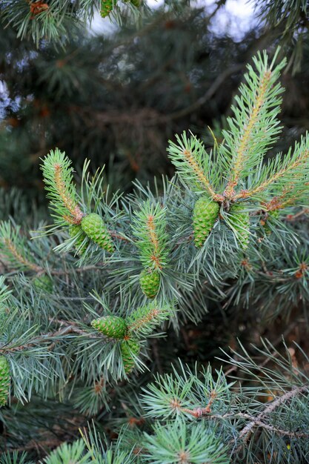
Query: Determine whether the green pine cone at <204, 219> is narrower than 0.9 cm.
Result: No.
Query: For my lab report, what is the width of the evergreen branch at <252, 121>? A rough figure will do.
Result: 4 cm.
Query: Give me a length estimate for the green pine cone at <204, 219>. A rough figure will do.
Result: 4 cm.
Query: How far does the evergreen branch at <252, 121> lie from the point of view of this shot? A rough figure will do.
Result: 56 cm.
